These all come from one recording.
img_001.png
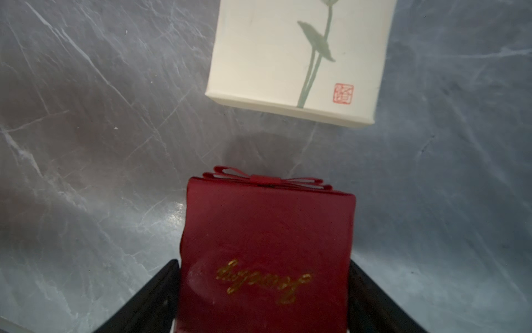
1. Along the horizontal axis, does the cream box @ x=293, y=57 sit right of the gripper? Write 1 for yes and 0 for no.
1
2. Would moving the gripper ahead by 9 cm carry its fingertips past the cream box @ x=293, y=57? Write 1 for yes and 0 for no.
1
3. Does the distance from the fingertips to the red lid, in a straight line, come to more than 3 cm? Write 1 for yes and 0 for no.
0
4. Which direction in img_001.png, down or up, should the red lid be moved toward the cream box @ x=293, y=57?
Up
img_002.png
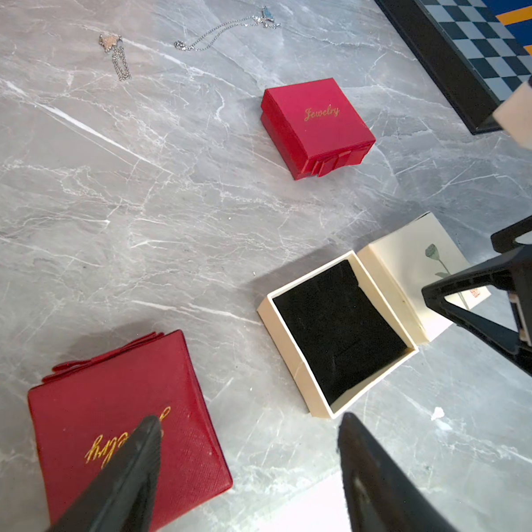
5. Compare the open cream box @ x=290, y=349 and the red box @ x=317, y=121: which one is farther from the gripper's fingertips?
The red box
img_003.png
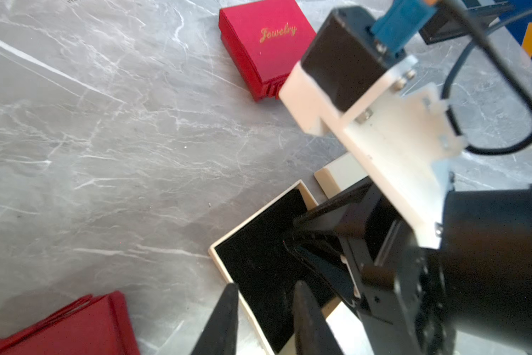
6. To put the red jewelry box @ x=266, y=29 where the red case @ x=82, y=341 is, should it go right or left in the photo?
Left
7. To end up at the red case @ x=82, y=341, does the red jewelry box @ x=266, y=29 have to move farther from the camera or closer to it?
Closer
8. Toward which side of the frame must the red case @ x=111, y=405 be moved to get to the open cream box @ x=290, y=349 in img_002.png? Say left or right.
Right
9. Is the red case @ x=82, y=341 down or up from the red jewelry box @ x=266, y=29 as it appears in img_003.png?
Down
